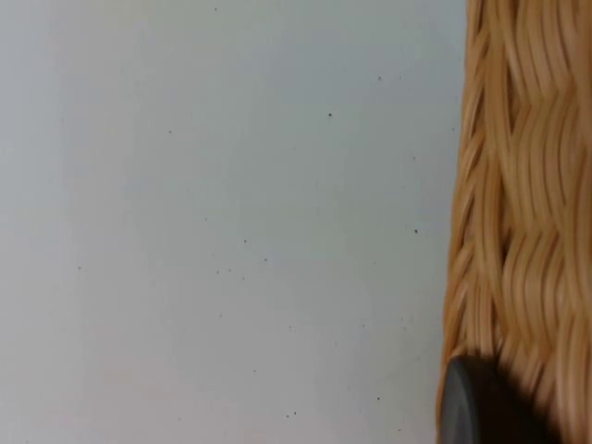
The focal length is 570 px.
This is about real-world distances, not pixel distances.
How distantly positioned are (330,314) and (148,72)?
0.355 ft

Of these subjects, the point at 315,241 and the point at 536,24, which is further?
the point at 315,241

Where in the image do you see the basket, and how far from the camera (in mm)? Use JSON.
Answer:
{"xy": [527, 185], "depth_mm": 116}

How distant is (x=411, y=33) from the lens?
0.738ft

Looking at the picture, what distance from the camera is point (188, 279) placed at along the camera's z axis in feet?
0.64

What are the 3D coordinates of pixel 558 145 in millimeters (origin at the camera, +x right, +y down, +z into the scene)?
(50, -17, 110)

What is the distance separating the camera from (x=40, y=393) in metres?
0.18

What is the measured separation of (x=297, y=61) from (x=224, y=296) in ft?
0.31

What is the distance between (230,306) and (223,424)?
0.04 metres

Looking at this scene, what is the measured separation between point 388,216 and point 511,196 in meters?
0.10

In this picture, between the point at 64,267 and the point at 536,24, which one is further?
the point at 64,267

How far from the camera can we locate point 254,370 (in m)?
0.20

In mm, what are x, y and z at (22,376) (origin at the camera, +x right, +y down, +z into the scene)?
(-85, 44, 175)

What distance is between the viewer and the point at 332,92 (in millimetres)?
221

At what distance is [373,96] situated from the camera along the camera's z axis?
223mm

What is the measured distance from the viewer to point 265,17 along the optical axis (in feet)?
0.72

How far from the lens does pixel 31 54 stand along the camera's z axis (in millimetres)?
190
